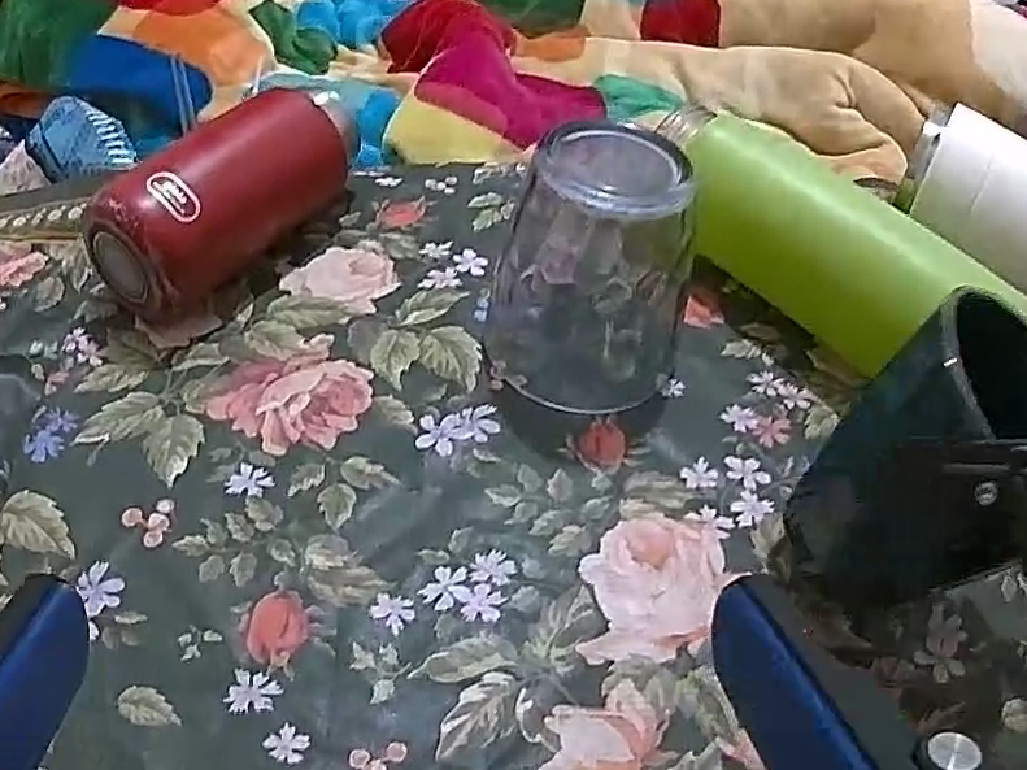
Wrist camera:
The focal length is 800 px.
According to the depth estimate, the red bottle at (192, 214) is 29cm from the camera.
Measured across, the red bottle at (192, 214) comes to 6cm.
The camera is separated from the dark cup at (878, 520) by 17cm.
